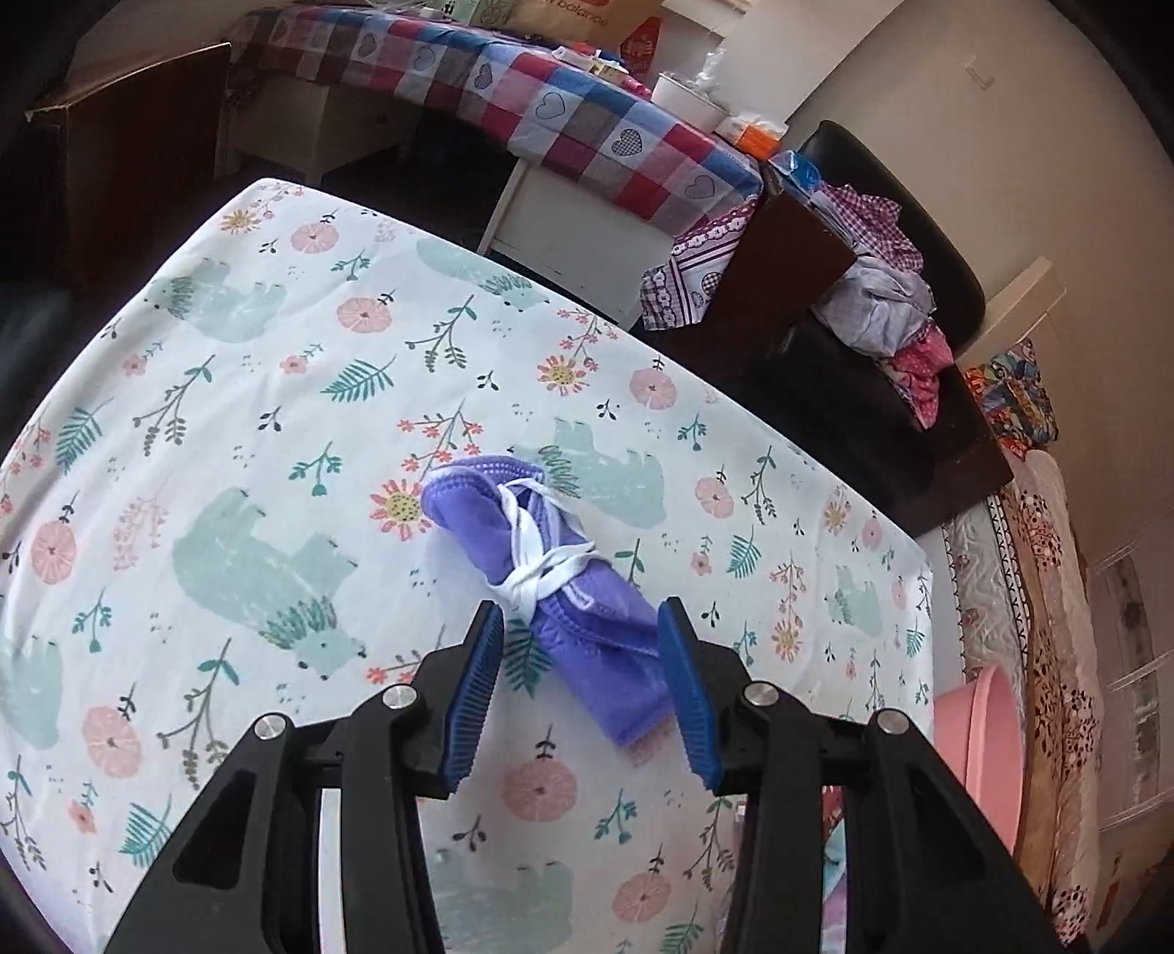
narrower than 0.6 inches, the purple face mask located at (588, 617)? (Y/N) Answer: N
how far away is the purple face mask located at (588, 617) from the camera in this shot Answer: 12.3 centimeters
